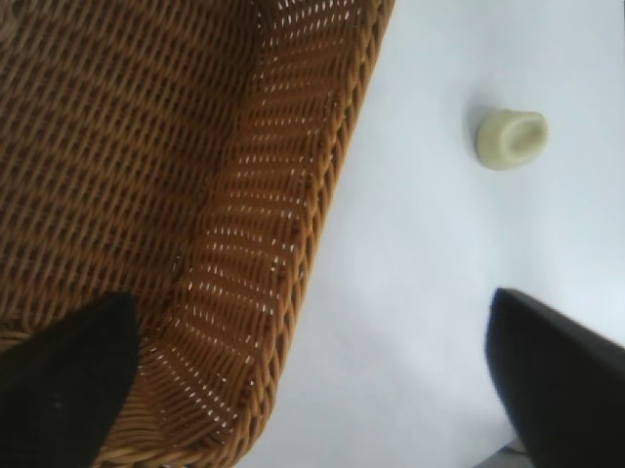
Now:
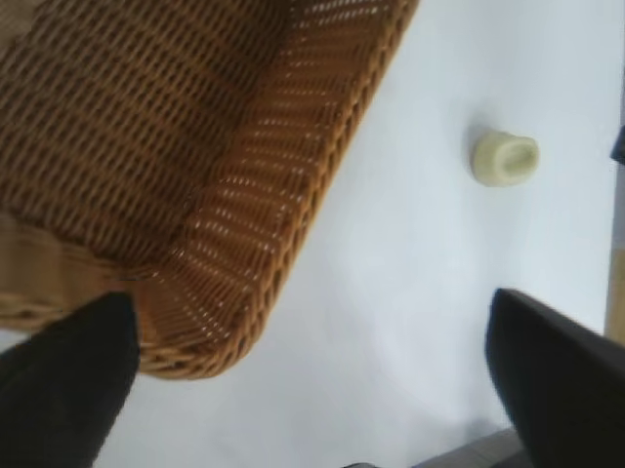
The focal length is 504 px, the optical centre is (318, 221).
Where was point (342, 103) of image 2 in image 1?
[324, 130]
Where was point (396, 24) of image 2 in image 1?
[373, 30]
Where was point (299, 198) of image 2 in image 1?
[291, 247]
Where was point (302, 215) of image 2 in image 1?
[297, 267]
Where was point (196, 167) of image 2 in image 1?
[178, 221]
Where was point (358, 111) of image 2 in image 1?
[344, 135]
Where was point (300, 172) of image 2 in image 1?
[289, 215]
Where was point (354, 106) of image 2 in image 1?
[339, 131]
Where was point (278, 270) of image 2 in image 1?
[280, 334]
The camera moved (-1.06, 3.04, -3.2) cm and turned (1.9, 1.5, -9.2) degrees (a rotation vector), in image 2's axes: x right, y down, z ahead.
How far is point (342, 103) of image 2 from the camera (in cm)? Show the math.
In image 1: (324, 130)
Lens distortion: small
Without the rotation = (324, 130) rotated by (-1.9, -1.5, 9.2) degrees = (324, 148)
Disparity in y = 148 - 103 = 45 px
Pixels from centre = 148 - 221 = -73 px
Depth = (focal length * move down - pixels from centre * move ahead) / disparity = (504 * 3.04 - (-73) * (-3.2)) / 45 = (1532.16 - 233.6) / 45 = 1298.56 / 45 = 28.9 cm
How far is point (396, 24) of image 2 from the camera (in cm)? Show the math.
In image 1: (373, 30)
Lens distortion: small
Without the rotation = (373, 30) rotated by (-1.9, -1.5, 9.2) degrees = (387, 59)
Disparity in y = 59 - 24 = 35 px
Pixels from centre = 59 - 221 = -162 px
Depth = (focal length * move down - pixels from centre * move ahead) / disparity = (504 * 3.04 - (-162) * (-3.2)) / 35 = (1532.16 - 518.4) / 35 = 1013.76 / 35 = 29.0 cm
